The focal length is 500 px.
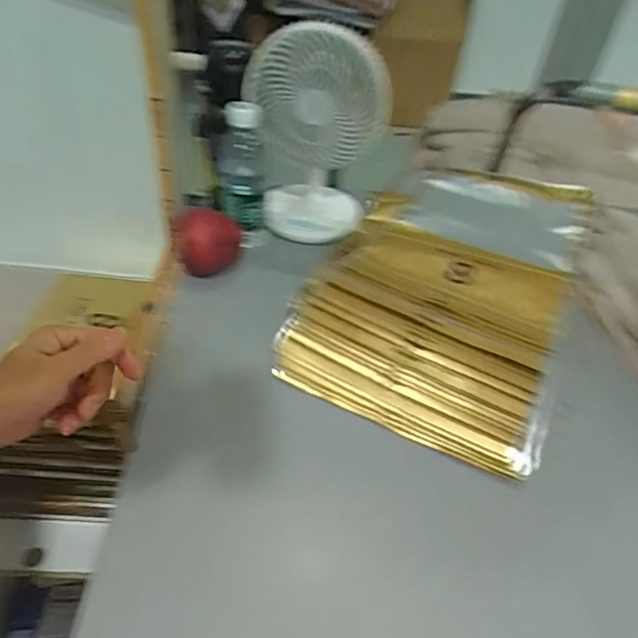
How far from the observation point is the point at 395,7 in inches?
73.78

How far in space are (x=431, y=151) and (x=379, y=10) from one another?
2.789 ft

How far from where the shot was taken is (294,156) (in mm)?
632

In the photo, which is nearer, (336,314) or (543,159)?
(336,314)

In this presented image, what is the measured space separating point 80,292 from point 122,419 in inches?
10.95

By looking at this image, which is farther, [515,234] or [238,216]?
[515,234]

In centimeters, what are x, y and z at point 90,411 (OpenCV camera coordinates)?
(-17.8, 7.2, 39.0)

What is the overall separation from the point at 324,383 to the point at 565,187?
51.9 cm

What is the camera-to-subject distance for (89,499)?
27.56 inches

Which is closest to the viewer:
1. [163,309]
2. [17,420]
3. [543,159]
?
[17,420]

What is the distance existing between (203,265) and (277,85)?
22.9 centimetres

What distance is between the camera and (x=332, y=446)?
1.506 ft

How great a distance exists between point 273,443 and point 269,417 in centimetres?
2.6

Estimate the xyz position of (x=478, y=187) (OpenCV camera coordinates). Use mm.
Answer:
(236, -195, 741)

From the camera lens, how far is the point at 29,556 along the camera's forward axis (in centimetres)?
70.5

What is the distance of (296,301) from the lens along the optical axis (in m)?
0.546

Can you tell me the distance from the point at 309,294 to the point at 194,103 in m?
0.293

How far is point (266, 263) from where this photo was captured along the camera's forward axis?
2.163 ft

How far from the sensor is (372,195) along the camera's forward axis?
787mm

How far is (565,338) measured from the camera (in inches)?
20.60

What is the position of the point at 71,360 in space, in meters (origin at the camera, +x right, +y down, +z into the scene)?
(-0.190, 0.032, 0.384)

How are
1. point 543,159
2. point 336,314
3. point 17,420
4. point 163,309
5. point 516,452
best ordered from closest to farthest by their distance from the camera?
1. point 17,420
2. point 516,452
3. point 336,314
4. point 163,309
5. point 543,159

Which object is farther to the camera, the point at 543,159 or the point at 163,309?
the point at 543,159
